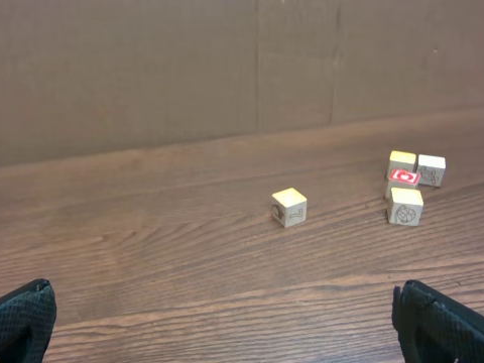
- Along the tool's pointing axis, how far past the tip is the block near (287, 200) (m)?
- 0.259 m.
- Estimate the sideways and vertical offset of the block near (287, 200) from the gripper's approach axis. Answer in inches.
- Right by 3.0 in / down by 4.4 in.
